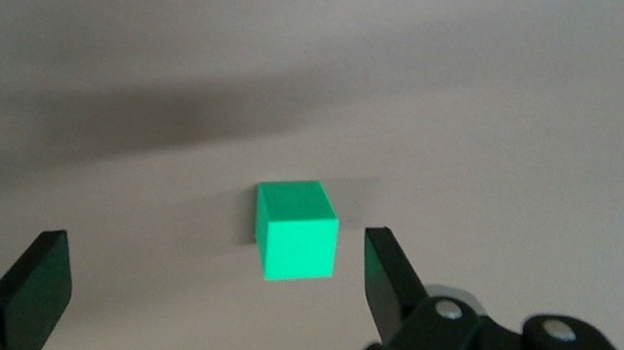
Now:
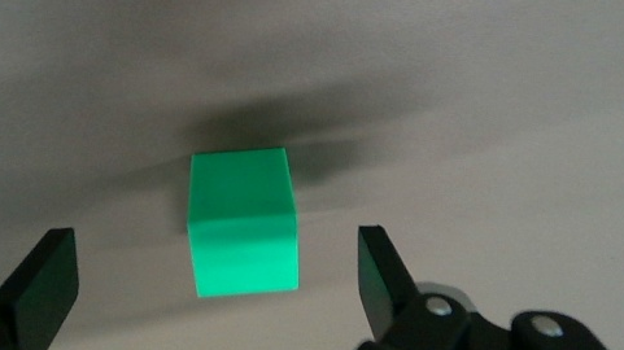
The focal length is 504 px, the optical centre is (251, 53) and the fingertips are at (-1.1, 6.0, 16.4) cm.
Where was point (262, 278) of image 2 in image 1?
[310, 263]
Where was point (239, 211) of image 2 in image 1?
[298, 216]
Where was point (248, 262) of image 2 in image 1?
[302, 251]
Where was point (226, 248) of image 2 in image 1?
[288, 240]
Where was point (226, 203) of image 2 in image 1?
[287, 211]
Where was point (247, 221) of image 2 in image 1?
[304, 221]
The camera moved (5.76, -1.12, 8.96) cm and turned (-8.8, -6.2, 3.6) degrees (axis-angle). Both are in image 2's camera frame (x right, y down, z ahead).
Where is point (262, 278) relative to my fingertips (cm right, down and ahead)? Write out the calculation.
In image 1: (310, 263)
Lens distortion: small
Corrected for the turn = (310, 263) rotated by (8.8, 6.2, -3.6) degrees = (372, 174)
Parallax in x = 372 - 262 = 110 px
Pixels from centre = 372 - 251 = 121 px
Depth = (focal length * move right - pixels from centre * move ahead) / parallax = (504 * 5.76 - 121 * 8.96) / 110 = (2903.04 - 1084.16) / 110 = 1818.88 / 110 = 16.5 cm
Right of the camera = (x - centre x) * depth / focal length = (262 - 251) * 16.5 / 504 = 0.4 cm
Down from the camera = (y - centre y) * depth / focal length = (278 - 53) * 16.5 / 504 = 7.4 cm
From the fingertips = (right, down, depth) - fingertips = (0.4, 7.4, 16.5) - (-1.1, 6.0, 16.4) = (1.5, 1.4, 0.1) cm
Would closing now pinch that exact spot? maybe
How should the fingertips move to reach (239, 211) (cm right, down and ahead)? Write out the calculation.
In image 1: (298, 216)
Lens distortion: small
Corrected for the turn = (298, 216) rotated by (8.8, 6.2, -3.6) degrees = (359, 131)
Parallax in x = 359 - 239 = 120 px
Pixels from centre = 359 - 251 = 108 px
Depth = (focal length * move right - pixels from centre * move ahead) / parallax = (504 * 5.76 - 108 * 8.96) / 120 = (2903.04 - 967.68) / 120 = 1935.36 / 120 = 16.1 cm
Right of the camera = (x - centre x) * depth / focal length = (239 - 251) * 16.1 / 504 = -0.4 cm
Down from the camera = (y - centre y) * depth / focal length = (211 - 53) * 16.1 / 504 = 5.0 cm
From the fingertips = (right, down, depth) - fingertips = (-0.4, 5.0, 16.1) - (-1.1, 6.0, 16.4) = (0.7, -1.0, -0.3) cm
Would closing now pinch that exact spot? yes
